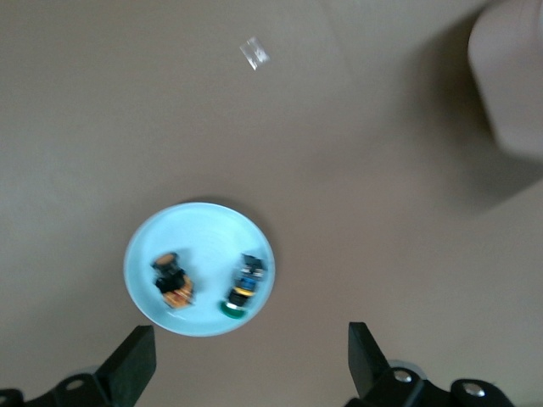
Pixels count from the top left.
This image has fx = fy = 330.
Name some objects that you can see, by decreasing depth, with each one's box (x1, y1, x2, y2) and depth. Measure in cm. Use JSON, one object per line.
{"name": "light blue plate", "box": [124, 203, 275, 337], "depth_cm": 42.5}
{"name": "blue black toy figure", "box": [221, 254, 264, 319], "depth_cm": 41.1}
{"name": "brown black toy figure", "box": [151, 253, 193, 309], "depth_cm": 40.5}
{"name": "clear plastic piece", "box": [240, 37, 270, 70], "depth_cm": 38.1}
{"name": "white plastic container", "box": [468, 0, 543, 159], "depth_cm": 33.2}

